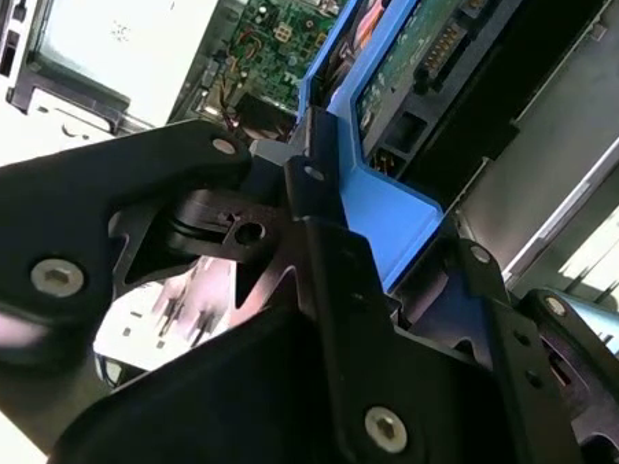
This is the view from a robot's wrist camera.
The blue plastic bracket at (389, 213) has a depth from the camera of 5 in.
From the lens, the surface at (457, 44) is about 5 in away.
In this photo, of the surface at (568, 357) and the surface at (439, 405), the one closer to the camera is the surface at (439, 405).
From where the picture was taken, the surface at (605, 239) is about 21 in away.
